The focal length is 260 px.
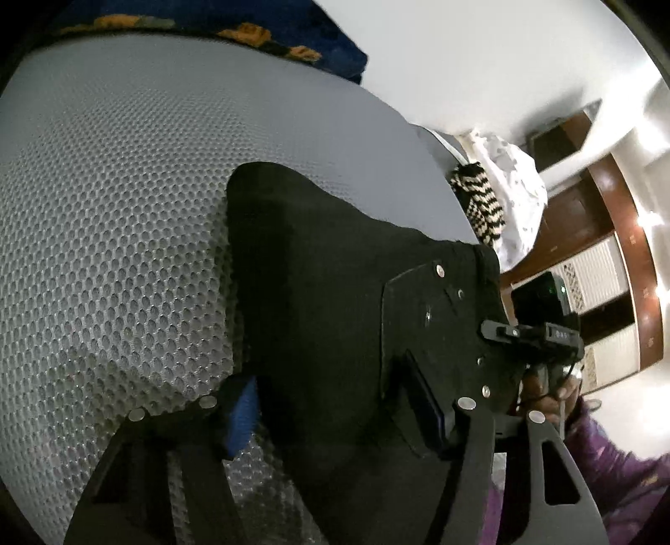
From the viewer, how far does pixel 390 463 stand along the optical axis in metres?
0.09

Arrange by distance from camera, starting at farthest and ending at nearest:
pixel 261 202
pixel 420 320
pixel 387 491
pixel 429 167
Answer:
pixel 429 167 > pixel 420 320 > pixel 261 202 > pixel 387 491

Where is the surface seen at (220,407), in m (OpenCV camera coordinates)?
(-0.038, 0.040, 0.070)

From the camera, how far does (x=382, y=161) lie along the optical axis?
294 mm

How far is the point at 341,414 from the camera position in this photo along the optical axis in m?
0.09

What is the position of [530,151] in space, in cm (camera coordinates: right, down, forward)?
(109.6, -74.2, 100.5)

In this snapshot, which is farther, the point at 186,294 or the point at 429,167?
the point at 429,167

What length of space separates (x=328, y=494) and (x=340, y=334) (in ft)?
0.23

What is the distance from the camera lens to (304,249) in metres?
0.11

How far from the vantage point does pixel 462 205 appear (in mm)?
703

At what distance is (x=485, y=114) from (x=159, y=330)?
1112mm

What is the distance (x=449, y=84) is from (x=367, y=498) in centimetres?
85.9

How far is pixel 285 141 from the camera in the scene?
18.6cm

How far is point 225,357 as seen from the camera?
97mm

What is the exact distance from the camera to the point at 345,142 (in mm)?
252

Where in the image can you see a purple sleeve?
[606,473]

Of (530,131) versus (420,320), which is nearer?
(420,320)

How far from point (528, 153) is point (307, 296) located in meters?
1.66
